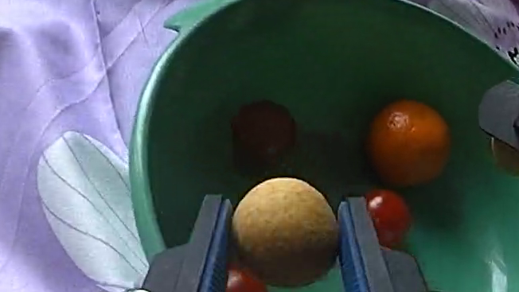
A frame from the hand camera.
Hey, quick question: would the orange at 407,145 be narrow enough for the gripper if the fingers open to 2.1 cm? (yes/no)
No.
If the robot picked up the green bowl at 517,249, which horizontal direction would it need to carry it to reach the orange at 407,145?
left
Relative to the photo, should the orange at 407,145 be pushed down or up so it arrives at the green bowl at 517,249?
down
